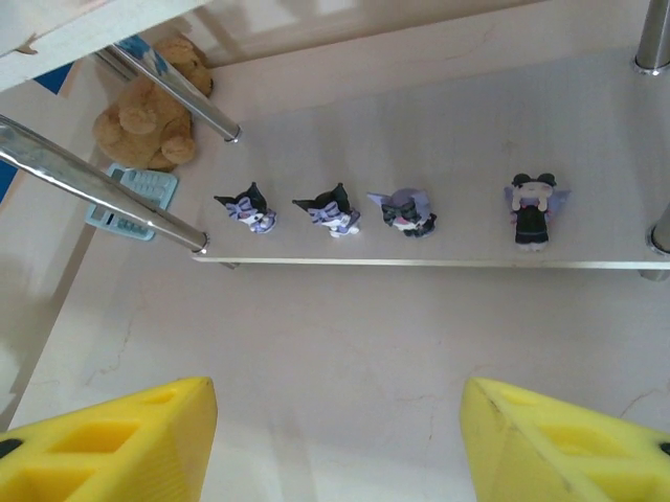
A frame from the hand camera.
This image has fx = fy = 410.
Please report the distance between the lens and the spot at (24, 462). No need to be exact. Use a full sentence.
In this image, the depth of the spot at (24, 462) is roughly 6 cm.
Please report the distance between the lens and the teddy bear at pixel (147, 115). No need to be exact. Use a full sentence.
In this image, the depth of the teddy bear at pixel (147, 115) is roughly 60 cm.
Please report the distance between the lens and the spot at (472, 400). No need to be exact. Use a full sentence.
In this image, the depth of the spot at (472, 400) is roughly 9 cm.
